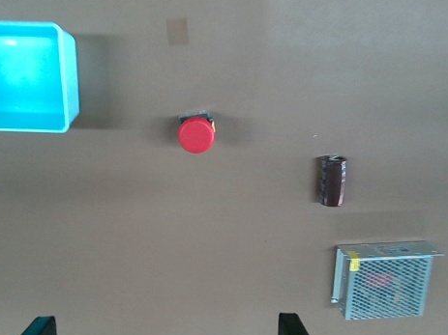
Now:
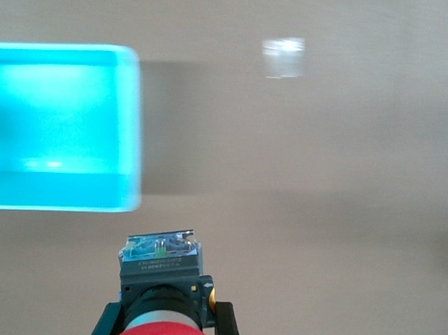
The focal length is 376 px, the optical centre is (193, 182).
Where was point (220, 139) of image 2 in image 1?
[135, 89]
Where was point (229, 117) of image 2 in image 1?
[141, 73]
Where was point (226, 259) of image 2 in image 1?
[145, 176]
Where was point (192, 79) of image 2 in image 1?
[113, 47]
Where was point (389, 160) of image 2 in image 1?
[255, 105]
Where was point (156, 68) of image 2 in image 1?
[88, 39]
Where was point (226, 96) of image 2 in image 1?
[138, 58]
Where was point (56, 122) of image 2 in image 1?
[21, 76]
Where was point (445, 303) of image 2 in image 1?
[304, 211]
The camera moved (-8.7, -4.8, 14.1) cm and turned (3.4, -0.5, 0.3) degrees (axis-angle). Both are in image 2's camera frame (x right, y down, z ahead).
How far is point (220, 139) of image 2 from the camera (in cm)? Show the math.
Match in image 1: (135, 89)
Lens distortion: small
Without the rotation = (135, 89) rotated by (-3.4, 0.5, -0.3) degrees = (139, 113)
Parallax in x = 139 - 220 = -81 px
Pixels from centre = 139 - 193 = -54 px
Depth = (focal length * move right - pixels from centre * move ahead) / parallax = (376 * (-8.7) - (-54) * 14.1) / (-81) = (-3271.2 - (-761.4)) / (-81) = -2509.8 / (-81) = 31.0 cm
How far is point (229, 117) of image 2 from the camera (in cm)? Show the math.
Match in image 1: (141, 73)
Lens distortion: small
Without the rotation = (141, 73) rotated by (-3.4, 0.5, -0.3) degrees = (145, 97)
Parallax in x = 145 - 229 = -84 px
Pixels from centre = 145 - 193 = -48 px
Depth = (focal length * move right - pixels from centre * move ahead) / parallax = (376 * (-8.7) - (-48) * 14.1) / (-84) = (-3271.2 - (-676.8)) / (-84) = -2594.4 / (-84) = 30.9 cm
